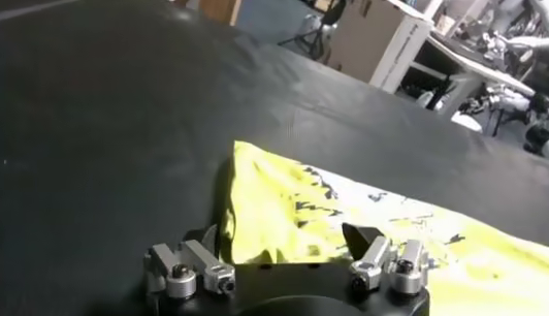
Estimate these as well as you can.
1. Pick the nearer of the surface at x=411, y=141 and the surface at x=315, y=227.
The surface at x=315, y=227
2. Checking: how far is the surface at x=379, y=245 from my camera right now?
19.6 cm
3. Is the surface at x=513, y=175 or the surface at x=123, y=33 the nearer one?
The surface at x=123, y=33
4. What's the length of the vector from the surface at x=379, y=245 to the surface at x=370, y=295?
4.5 cm
